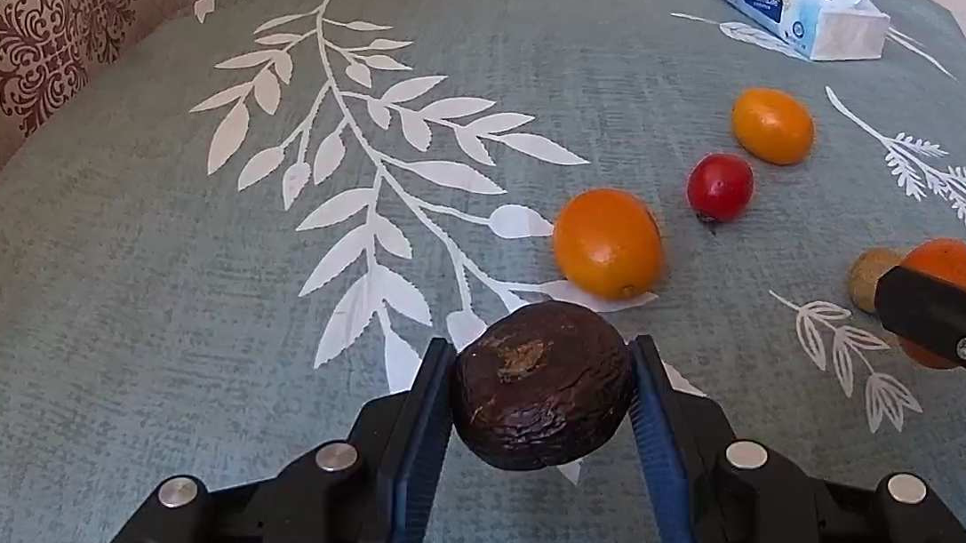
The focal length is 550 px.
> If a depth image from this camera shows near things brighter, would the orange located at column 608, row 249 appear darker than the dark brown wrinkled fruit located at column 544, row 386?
yes
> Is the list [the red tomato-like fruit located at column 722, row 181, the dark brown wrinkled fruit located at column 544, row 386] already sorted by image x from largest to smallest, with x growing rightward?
yes
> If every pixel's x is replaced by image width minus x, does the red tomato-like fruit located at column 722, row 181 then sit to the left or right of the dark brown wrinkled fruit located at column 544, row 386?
left
